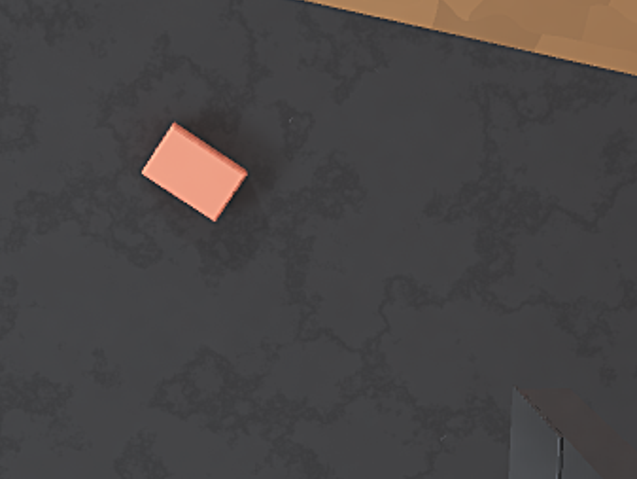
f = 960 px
* **3D dist the block at (x=193, y=171) to pixel (x=437, y=57):** 4.6 inches.
* **the block at (x=193, y=171) z-depth:** 16.2 inches.
* **measured depth of pixel (x=390, y=23):** 16.6 inches.
* **measured depth of pixel (x=437, y=57):** 16.8 inches.
